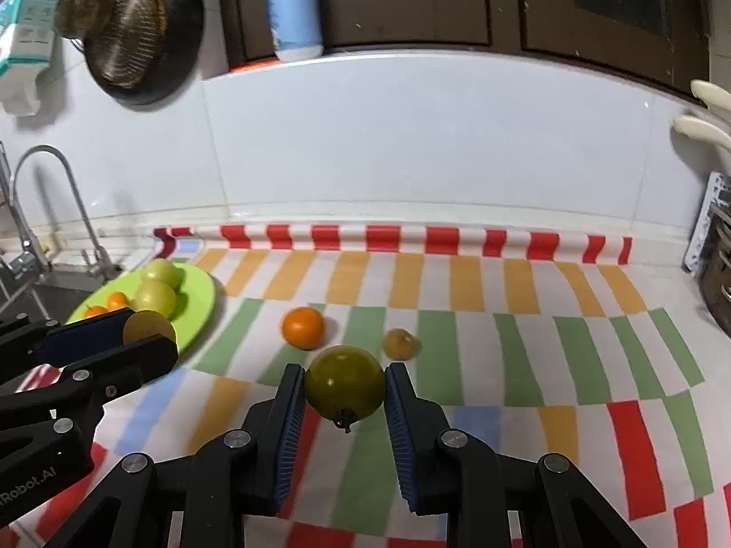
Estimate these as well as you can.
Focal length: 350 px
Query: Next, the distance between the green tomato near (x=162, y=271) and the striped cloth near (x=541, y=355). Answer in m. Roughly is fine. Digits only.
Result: 0.42
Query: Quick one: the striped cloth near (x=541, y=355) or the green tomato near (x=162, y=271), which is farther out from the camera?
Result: green tomato
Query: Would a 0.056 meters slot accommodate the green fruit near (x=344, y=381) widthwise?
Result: yes
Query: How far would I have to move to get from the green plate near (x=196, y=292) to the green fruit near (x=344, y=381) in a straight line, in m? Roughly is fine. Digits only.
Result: 0.33
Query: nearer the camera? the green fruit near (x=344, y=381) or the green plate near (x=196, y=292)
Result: green fruit
